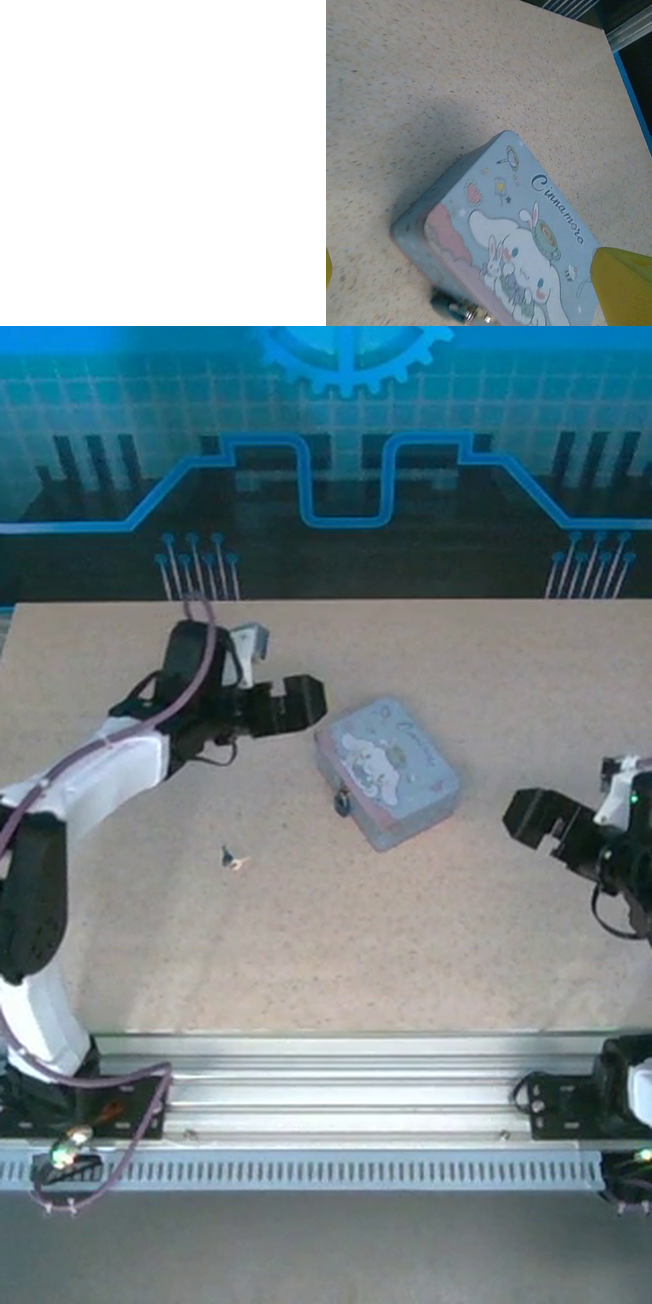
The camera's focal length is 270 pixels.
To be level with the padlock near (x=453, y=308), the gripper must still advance 6.8 cm.
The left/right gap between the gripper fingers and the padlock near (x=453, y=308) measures 0.5 cm left.
